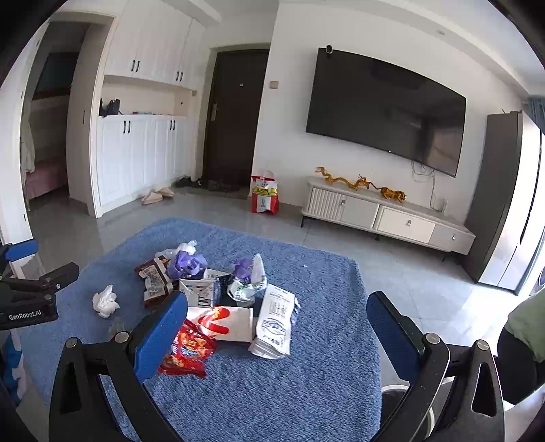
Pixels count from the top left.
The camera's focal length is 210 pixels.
In this image, the depth of the blue rug seen at (273, 391) is roughly 21.2 cm.
As for the surface at (116, 111) and the surface at (406, 297), the farther away is the surface at (116, 111).
Checking the surface at (236, 268) against the surface at (397, 304), the one with less depth is the surface at (236, 268).
When the surface at (435, 129) and the surface at (235, 330) are compared by camera distance, the farther is the surface at (435, 129).
From where the picture was taken, the surface at (401, 115) is about 141.3 cm away.
